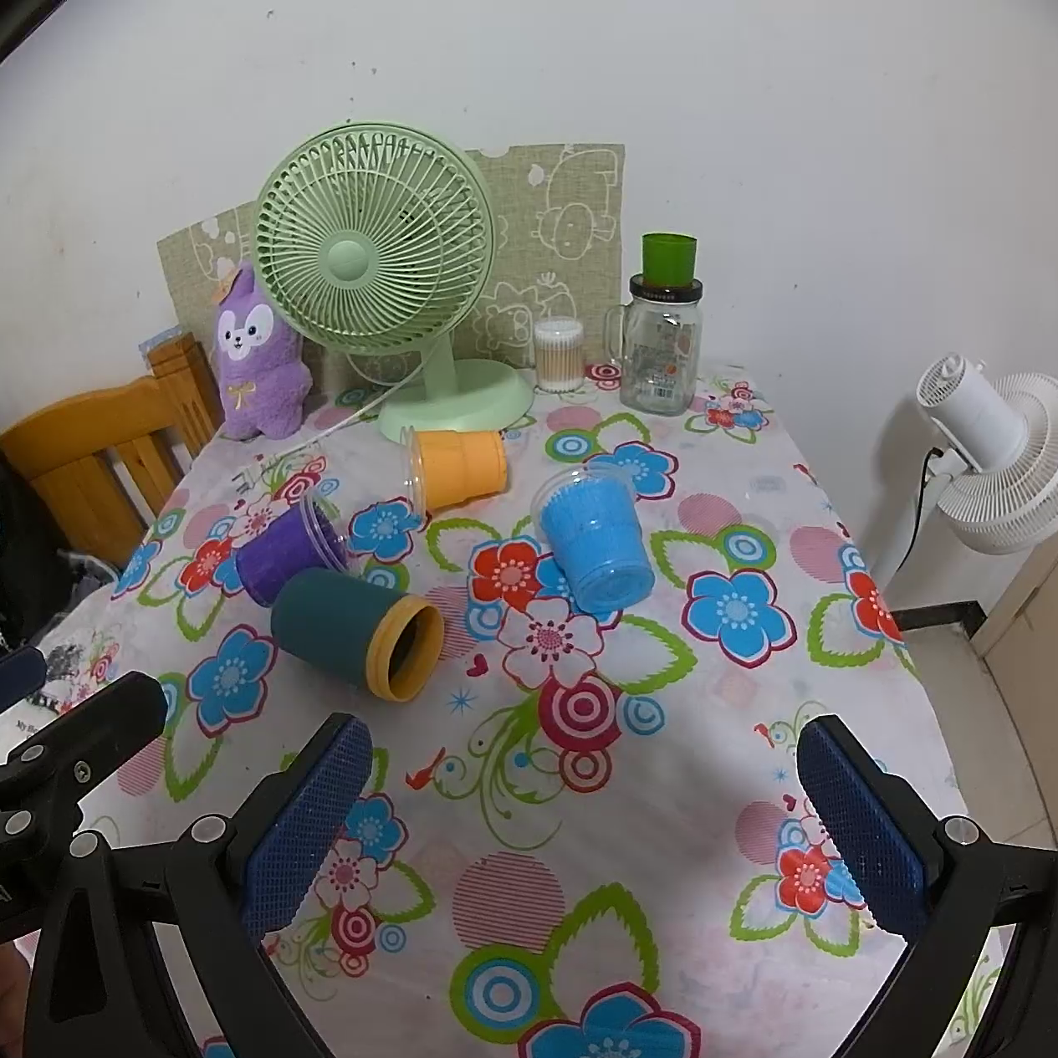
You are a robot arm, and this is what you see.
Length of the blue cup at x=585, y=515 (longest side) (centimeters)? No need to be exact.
10 cm.
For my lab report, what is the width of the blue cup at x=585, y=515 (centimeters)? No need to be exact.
6 cm.
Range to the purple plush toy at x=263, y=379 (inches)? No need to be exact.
19 in.
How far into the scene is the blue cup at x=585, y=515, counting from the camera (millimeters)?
330 mm.
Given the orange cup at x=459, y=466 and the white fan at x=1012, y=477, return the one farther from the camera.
The white fan.
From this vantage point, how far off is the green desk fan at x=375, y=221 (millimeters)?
292 mm.
